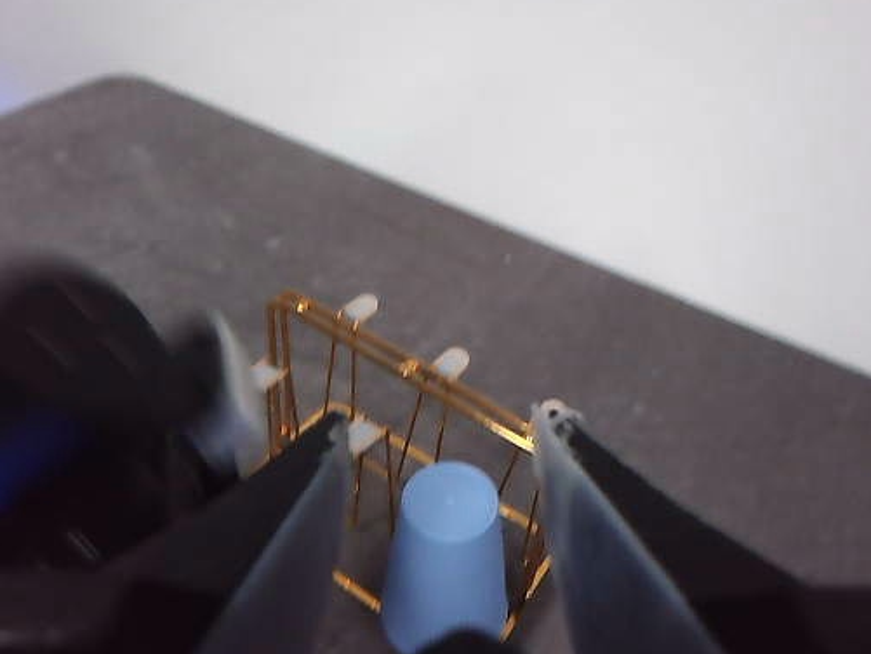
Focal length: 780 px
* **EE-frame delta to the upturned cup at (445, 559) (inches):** 0.3 to the left, 9.0 down, 9.6 forward
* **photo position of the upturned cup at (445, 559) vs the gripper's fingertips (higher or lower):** lower
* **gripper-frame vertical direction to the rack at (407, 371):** down
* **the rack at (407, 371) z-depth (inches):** 19.2
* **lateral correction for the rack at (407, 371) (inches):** 1.2 to the left
